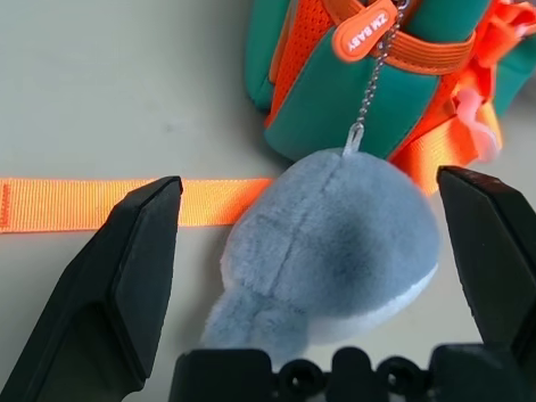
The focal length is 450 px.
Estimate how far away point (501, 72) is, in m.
0.243
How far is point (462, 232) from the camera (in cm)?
11.4
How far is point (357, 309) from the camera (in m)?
0.163
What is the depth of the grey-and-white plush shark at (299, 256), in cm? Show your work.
Physical span ≈ 6.4 cm
Endpoints: (255, 203), (361, 331)
Span in pixels = √((361 − 255)² + (331 − 203)²) = 166 px
Distance = focal length × physical span ÷ span in pixels = 450 × 6.4 ÷ 166 = 17.3 cm
